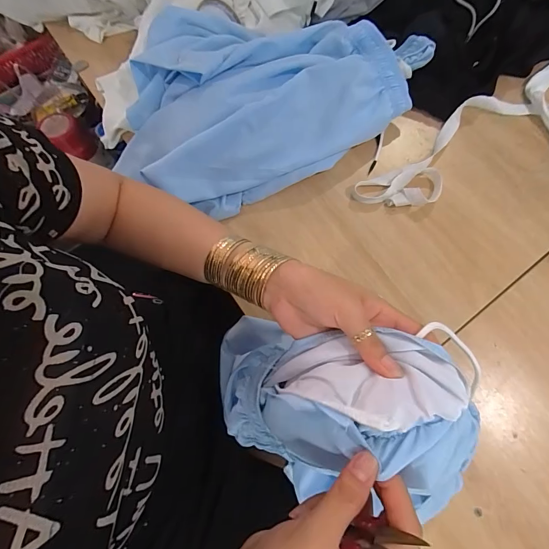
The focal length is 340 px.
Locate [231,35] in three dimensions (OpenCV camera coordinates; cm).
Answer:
(-6.1, -35.2, 48.0)

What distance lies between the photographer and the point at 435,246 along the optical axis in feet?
1.454

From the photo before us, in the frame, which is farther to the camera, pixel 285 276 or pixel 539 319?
pixel 539 319

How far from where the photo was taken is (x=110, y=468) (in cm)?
22.1

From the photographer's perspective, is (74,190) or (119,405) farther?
(74,190)

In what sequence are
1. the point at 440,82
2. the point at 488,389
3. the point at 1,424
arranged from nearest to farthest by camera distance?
the point at 1,424 → the point at 488,389 → the point at 440,82

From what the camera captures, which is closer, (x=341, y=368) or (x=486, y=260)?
(x=341, y=368)

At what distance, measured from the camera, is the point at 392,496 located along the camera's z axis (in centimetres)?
20.0

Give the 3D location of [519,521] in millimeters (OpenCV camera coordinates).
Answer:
(262, 262, 351)

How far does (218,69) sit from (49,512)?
0.474 metres

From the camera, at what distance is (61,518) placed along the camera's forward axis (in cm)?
19.6

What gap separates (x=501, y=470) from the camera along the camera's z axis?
36.5 cm

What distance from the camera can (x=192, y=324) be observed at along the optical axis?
0.504 metres

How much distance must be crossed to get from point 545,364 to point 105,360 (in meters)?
0.472

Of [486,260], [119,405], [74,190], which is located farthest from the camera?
[486,260]

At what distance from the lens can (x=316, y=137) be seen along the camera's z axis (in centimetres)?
43.5

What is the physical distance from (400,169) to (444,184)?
0.067 m

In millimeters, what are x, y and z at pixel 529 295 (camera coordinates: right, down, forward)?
(337, 27, 413)

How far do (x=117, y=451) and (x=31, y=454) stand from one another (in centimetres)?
4.8

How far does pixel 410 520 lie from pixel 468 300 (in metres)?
0.309

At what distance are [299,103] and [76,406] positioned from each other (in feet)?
1.285

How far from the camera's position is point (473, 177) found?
465mm

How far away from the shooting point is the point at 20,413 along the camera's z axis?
0.615 ft
